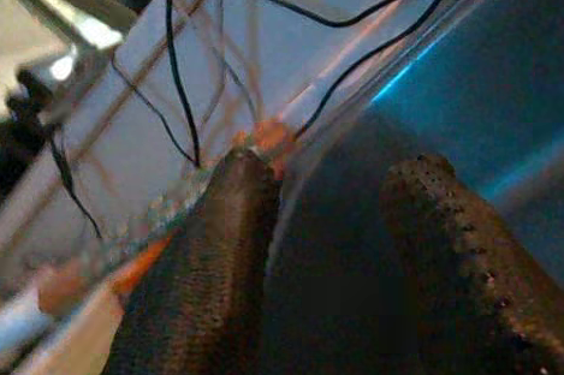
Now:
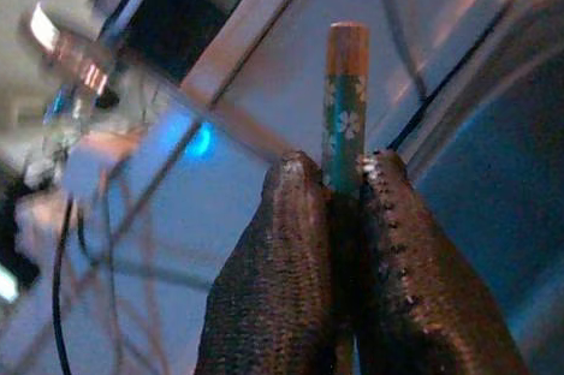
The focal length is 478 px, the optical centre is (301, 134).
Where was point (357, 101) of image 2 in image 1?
moved
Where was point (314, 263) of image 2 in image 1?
on the gripper
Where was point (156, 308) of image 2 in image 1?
[259, 43]
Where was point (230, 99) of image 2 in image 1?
out of view
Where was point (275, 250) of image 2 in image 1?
on the gripper
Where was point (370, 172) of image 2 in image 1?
on the gripper
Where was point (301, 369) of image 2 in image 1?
on the gripper
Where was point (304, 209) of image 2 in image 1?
on the gripper
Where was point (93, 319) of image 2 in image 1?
[200, 44]
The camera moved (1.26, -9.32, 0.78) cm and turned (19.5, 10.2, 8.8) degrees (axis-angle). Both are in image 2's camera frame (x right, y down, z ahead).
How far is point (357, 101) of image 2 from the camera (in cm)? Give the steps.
In image 1: it moved, so can't triangulate
Estimated depth: about 8.8 cm
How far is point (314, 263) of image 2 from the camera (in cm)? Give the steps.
In image 1: it moves with the camera, so can't triangulate
Estimated depth: about 6.6 cm
